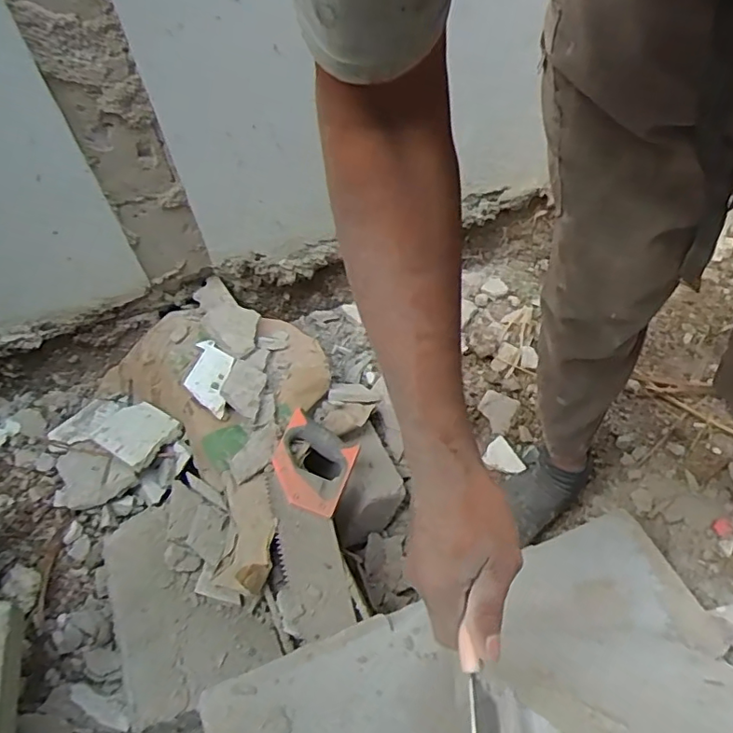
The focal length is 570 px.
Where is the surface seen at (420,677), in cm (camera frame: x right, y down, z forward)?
(5.6, 32.4, 59.3)

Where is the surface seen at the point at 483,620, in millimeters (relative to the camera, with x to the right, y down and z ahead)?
(71, 155, 346)

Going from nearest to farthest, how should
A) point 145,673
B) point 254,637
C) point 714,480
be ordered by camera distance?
point 145,673 < point 254,637 < point 714,480

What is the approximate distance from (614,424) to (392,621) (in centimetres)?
55.7

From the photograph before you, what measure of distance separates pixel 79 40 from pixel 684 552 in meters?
1.044

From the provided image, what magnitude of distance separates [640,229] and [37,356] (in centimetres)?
92.1

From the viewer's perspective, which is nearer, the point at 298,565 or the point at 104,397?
the point at 298,565

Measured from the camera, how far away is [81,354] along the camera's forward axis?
3.273 ft

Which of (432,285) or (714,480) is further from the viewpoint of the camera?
(714,480)

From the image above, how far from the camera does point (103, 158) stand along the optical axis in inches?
30.14

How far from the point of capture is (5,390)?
0.982m

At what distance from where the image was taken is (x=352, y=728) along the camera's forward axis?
0.548 metres

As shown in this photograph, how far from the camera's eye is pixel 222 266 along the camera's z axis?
0.969 metres

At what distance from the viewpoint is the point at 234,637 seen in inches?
30.81

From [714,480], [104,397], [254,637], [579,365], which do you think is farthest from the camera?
[104,397]

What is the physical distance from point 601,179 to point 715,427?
25.27 inches

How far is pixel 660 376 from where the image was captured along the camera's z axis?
40.05 inches

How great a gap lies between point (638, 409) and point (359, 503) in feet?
1.701

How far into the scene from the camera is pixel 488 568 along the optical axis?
347 mm

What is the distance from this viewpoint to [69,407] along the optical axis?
39.91 inches

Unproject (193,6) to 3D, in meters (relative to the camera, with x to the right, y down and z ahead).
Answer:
(-0.200, -0.417, 0.659)

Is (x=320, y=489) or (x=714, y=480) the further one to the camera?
(x=714, y=480)
